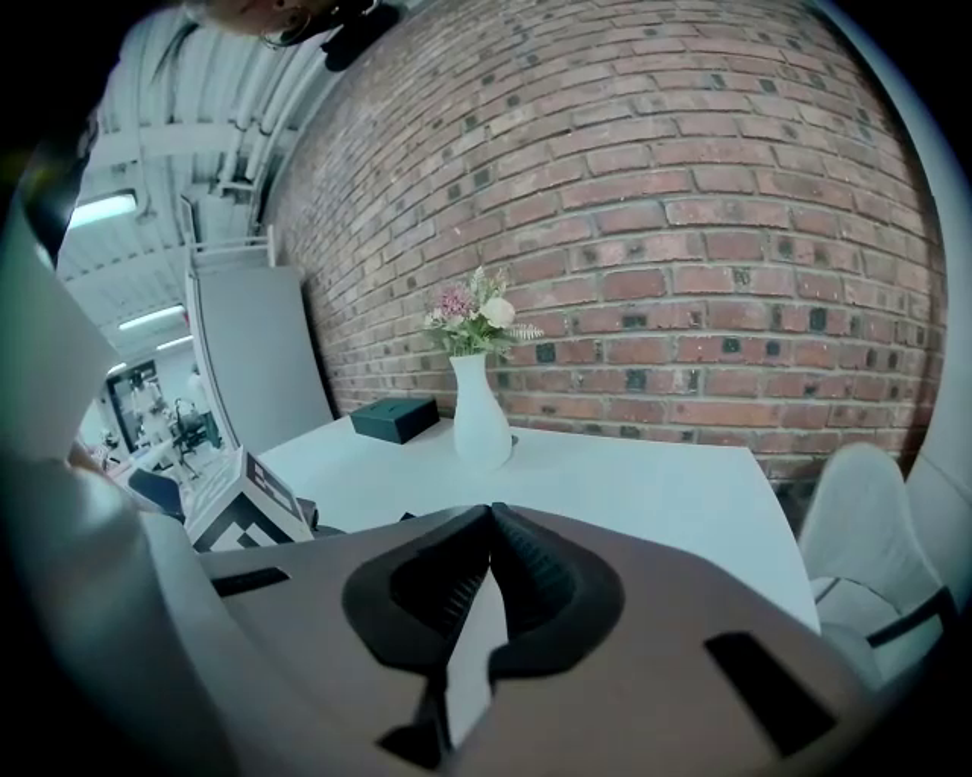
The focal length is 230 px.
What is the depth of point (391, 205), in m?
0.573
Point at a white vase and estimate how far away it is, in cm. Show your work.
Position in the image: (480, 430)
Edges: (456, 413), (502, 411)
Size in pixels = √((502 − 456)² + (413 − 411)²) = 46 px
Physical size ≈ 7.9 cm
Distance from the camera = focal length × physical size / size in pixels = 230 × 7.9 / 46 = 39.5 cm
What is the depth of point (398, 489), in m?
0.392
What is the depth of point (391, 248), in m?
0.625
